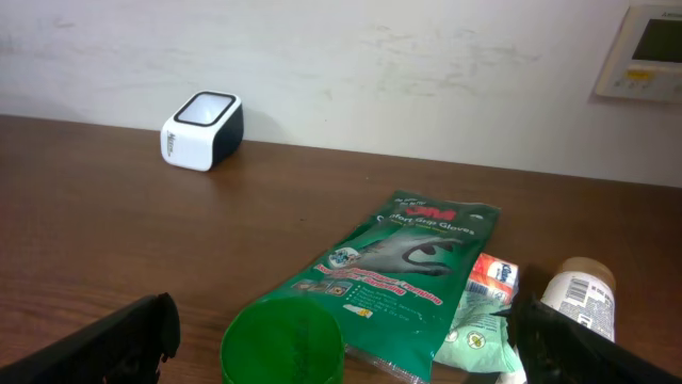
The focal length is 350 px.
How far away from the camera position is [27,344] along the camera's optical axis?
0.262 metres

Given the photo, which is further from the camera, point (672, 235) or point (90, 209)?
point (672, 235)

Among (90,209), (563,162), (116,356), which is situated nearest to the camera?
(116,356)

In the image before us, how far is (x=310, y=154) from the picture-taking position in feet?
1.978

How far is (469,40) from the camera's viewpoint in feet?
1.661

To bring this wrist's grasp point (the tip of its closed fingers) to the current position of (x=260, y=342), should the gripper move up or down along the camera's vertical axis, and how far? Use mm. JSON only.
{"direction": "down", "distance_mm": 47}

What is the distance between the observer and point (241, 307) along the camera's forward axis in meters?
0.306

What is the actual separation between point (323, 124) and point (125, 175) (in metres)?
0.317

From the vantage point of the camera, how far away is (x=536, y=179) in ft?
1.907

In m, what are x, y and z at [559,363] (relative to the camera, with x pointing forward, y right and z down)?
(0.076, 0.049, 0.038)

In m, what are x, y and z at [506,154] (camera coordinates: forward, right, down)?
(0.591, 0.290, -0.064)

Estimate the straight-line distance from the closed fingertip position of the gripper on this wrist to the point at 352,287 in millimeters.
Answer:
181

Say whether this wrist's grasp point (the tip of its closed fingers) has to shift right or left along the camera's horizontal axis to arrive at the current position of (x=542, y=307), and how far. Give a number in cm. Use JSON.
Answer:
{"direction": "right", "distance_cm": 5.1}

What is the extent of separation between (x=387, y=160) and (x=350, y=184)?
0.116m

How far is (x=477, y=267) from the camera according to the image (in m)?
0.333

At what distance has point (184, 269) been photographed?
342mm

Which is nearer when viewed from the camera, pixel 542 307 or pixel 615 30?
pixel 542 307

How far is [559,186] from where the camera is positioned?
0.567 meters

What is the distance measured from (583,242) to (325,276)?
34.7 centimetres

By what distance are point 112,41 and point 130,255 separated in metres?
0.426

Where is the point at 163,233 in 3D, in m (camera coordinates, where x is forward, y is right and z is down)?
(0.389, -0.197, 0.047)

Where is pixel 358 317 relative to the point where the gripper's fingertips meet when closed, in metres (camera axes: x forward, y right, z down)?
(0.147, 0.015, 0.053)

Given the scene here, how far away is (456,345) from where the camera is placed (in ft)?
0.823

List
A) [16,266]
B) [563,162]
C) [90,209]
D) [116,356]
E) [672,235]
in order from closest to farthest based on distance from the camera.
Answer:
[116,356] < [16,266] < [90,209] < [672,235] < [563,162]

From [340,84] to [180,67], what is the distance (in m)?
0.276

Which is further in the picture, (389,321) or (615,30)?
(615,30)

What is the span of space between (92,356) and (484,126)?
0.598 m
